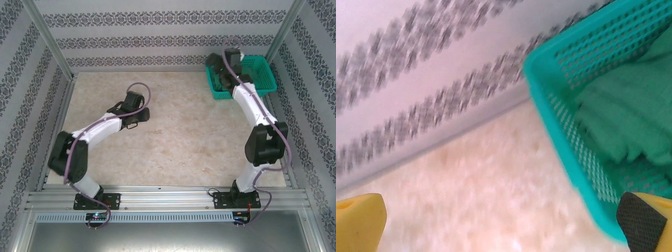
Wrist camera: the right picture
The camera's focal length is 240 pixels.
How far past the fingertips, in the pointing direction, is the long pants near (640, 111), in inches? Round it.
6in
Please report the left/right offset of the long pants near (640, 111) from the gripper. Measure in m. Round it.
right: 0.14m
